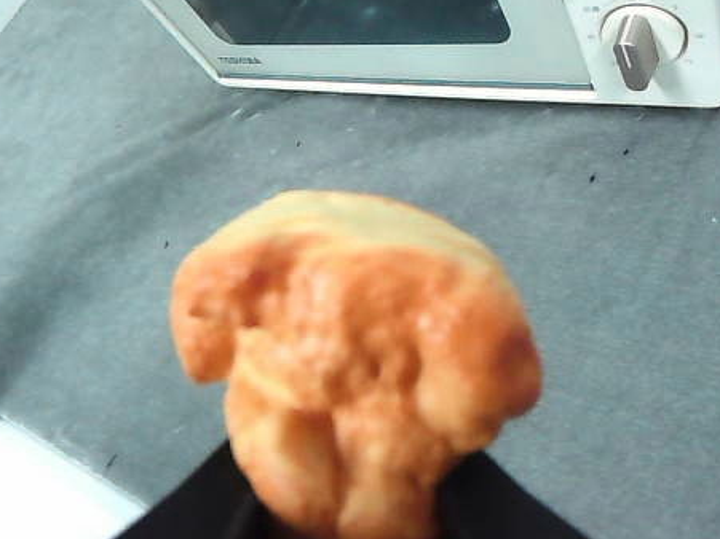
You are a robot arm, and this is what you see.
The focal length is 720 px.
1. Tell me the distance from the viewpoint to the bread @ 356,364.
Approximately 8.1 cm.
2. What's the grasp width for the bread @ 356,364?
Approximately 3.9 cm.
